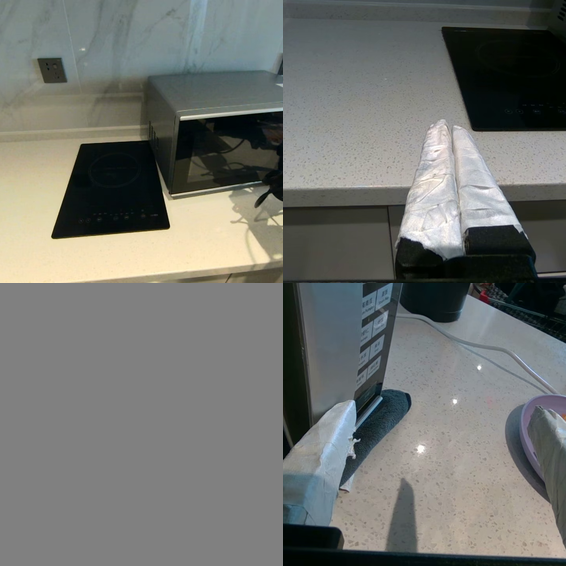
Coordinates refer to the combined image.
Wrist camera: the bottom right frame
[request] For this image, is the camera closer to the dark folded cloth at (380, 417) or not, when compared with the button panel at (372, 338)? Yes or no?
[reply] no
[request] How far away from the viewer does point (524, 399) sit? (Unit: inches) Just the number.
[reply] 16.4
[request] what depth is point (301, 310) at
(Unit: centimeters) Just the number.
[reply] 7.8
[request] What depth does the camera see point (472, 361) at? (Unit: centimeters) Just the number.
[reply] 44.8
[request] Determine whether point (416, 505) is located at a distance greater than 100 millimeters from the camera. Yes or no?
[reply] yes
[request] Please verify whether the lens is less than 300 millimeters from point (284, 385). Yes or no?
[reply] yes
